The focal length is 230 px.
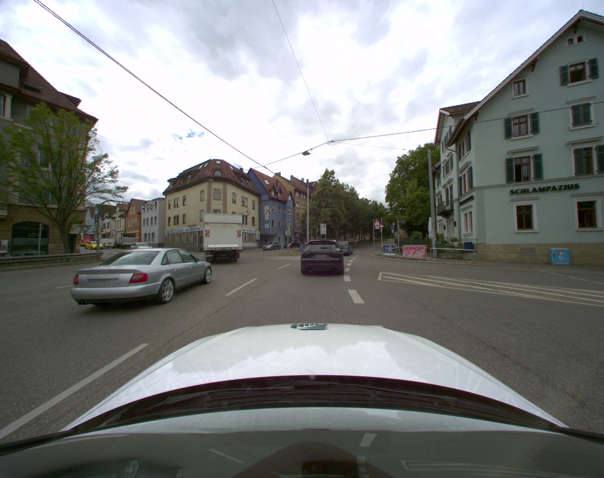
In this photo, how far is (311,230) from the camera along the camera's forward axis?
116ft

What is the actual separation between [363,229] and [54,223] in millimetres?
50008

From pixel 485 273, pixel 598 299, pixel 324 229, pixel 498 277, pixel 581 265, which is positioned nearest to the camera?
pixel 598 299

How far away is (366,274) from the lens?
10444mm

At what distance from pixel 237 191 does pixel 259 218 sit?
8617 millimetres

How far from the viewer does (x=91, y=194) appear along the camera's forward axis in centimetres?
1880

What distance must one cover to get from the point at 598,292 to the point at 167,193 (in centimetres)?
5116

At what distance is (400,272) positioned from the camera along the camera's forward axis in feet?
36.6

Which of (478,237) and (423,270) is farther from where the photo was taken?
(478,237)

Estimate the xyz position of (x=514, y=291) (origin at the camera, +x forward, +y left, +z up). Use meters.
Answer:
(6.72, -6.21, -1.59)

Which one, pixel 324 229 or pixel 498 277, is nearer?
pixel 498 277

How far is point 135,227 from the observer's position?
2086 inches

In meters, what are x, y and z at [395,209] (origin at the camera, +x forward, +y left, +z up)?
(39.37, -15.49, 4.91)

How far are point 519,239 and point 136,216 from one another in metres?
66.6

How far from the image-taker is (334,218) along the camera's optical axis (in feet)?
114

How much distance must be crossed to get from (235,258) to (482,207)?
18.9 meters

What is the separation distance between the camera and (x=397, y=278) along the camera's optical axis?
9.08m

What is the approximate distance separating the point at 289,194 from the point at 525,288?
46.8 m

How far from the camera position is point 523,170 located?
16524 mm

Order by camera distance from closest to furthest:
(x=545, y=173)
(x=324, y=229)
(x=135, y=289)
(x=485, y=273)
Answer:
(x=135, y=289) → (x=485, y=273) → (x=545, y=173) → (x=324, y=229)

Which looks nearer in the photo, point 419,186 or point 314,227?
point 314,227

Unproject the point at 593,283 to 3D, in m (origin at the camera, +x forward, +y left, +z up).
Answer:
(8.57, -10.89, -1.72)

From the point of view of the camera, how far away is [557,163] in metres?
15.6
